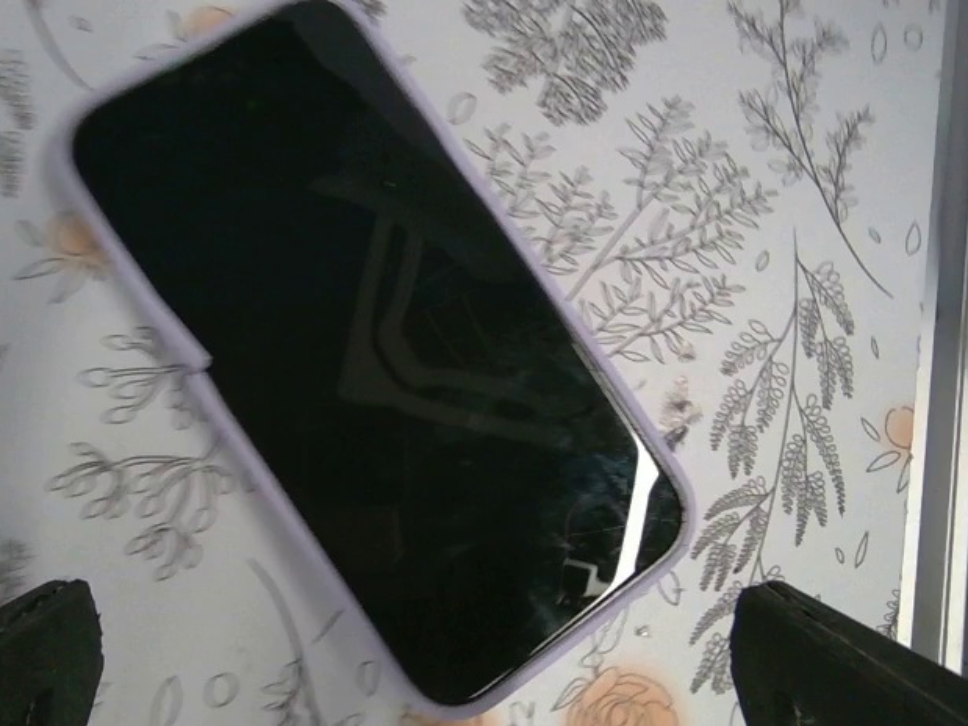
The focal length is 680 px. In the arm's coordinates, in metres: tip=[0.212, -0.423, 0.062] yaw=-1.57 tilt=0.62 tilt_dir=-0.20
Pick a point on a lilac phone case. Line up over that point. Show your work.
Lilac phone case: pixel (183, 345)
Where the gripper would land: (389, 579)
Gap right in the image ≈ -0.041 m
Gap up in the image ≈ 0.046 m
Image right, in the arm's axes = (cos(yaw), sin(yaw)) = (cos(-1.57), sin(-1.57)) = (0.001, -1.000)
Image up, in the arm's axes = (-sin(yaw), cos(yaw)) = (1.000, 0.001)
Move = gap right · image right + gap up · image up = -0.041 · (0.001, -1.000) + 0.046 · (1.000, 0.001) = (0.046, 0.041) m
Target = tip + move = (0.212, -0.423) + (0.046, 0.041) = (0.258, -0.382) m
Length of the move = √(0.046² + 0.041²) = 0.062 m
Lined up before moving (within 0.02 m)? 0.062 ≥ 0.02, so no
